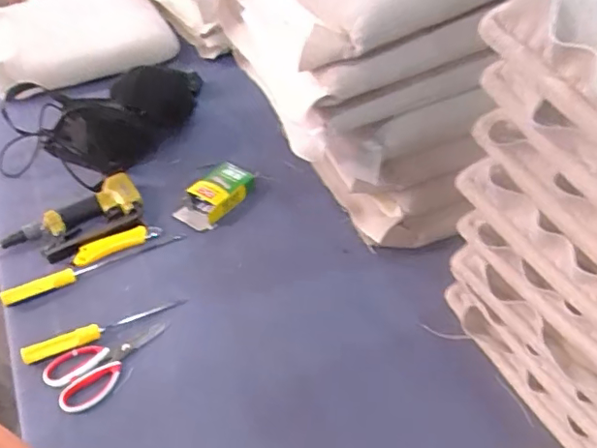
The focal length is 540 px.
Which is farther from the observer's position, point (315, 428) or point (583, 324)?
point (315, 428)

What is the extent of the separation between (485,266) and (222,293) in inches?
16.02

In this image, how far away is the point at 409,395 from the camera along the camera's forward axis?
766mm

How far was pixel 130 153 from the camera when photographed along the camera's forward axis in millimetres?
1136

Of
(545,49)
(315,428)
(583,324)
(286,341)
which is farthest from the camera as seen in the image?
(286,341)

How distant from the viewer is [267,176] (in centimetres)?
112.1

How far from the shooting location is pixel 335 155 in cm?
94.6

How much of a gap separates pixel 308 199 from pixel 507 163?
1.620ft

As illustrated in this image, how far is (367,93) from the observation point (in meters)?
0.79

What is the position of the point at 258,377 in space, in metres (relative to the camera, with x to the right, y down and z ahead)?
(-0.063, 0.236, 0.816)

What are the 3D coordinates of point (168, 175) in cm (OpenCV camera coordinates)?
(-27.4, -10.0, 112.7)

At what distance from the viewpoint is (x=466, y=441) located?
0.71 meters

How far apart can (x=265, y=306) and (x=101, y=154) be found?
1.734ft

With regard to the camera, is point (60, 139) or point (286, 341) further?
point (60, 139)

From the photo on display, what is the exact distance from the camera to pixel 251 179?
1.07 meters

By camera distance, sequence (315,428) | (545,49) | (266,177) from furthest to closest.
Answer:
(266,177), (315,428), (545,49)

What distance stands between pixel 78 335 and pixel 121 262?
0.542 feet

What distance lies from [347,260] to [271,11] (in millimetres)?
449

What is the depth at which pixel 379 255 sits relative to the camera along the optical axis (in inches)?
37.96

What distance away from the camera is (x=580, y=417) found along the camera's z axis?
0.67 m

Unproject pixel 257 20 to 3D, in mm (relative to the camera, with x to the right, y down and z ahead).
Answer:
(-78, -369, 1021)

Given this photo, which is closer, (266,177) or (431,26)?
(431,26)

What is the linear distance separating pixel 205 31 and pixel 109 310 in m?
0.83
